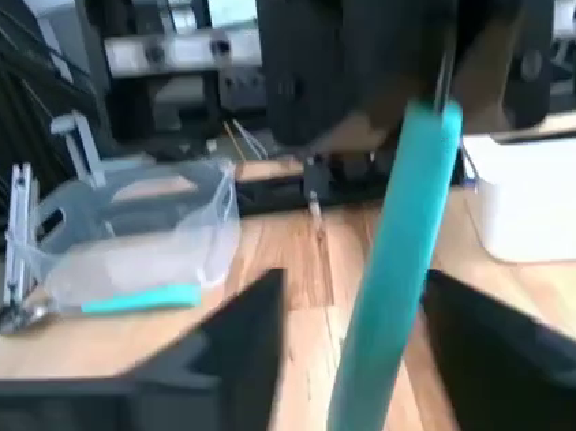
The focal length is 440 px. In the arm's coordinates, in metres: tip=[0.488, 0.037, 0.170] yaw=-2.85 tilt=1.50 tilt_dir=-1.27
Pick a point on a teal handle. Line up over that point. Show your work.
Teal handle: pixel (399, 248)
Where the gripper would land: (361, 282)
Offset right in the picture ~ 0.007 m
Offset up in the picture ~ -0.026 m (as if seen from straight overhead; perspective puts the point's pixel above the landing spot)
Picture right, in the arm's axes = (cos(yaw), sin(yaw)) = (cos(-2.85), sin(-2.85)) = (-0.958, -0.287)
Picture up, in the arm's axes = (-sin(yaw), cos(yaw)) = (0.287, -0.958)
Move = offset right * picture right + offset up * picture up = 0.007 * (-0.958, -0.287) + (-0.026) * (0.287, -0.958) = (-0.014, 0.023) m
Target = tip + move = (0.488, 0.037) + (-0.014, 0.023) = (0.474, 0.060) m
Length of the move = sqrt((-0.014)**2 + 0.023**2) = 0.027 m
Lined up before the move (within 0.02 m)? 0.027 >= 0.02, so no
